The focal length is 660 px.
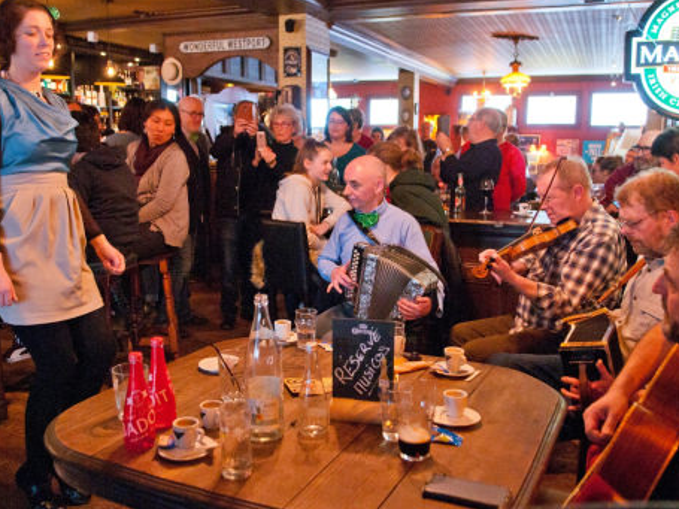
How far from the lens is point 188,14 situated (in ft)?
27.6

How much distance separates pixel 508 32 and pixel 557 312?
27.2 ft

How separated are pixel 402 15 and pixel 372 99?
37.8ft

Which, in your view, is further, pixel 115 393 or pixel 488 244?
pixel 488 244

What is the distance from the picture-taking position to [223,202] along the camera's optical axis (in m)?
4.90

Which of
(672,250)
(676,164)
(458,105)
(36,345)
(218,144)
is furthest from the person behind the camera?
(458,105)

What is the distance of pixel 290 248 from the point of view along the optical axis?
12.5 ft

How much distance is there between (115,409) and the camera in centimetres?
171

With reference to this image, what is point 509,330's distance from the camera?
3.05 metres

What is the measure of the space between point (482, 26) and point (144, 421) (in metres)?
9.13

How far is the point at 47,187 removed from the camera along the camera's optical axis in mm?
2222

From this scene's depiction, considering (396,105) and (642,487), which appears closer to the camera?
(642,487)

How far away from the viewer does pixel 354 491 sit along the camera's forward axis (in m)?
1.29

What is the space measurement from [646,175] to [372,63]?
12029mm

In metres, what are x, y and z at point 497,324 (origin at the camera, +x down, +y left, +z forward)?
(0.34, -0.77, 3.21)

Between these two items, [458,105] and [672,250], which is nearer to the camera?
[672,250]

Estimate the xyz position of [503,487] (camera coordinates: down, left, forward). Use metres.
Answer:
(0.46, -0.32, 1.30)

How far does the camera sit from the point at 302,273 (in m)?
3.85

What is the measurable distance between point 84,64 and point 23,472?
8.48 meters

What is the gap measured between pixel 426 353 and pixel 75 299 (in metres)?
1.93

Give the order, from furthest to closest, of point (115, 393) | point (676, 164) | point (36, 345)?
point (676, 164) → point (36, 345) → point (115, 393)

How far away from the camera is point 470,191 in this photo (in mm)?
5190

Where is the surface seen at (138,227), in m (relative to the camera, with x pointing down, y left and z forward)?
(-0.15, 1.15, 3.72)
